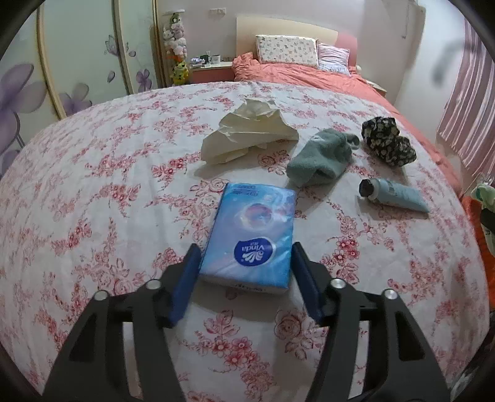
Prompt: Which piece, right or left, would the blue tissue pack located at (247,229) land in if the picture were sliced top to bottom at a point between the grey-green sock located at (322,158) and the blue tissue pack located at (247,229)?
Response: left

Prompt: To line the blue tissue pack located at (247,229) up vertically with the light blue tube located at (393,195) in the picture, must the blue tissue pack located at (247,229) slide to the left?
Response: no

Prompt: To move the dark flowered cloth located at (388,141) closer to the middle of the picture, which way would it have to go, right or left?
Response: left

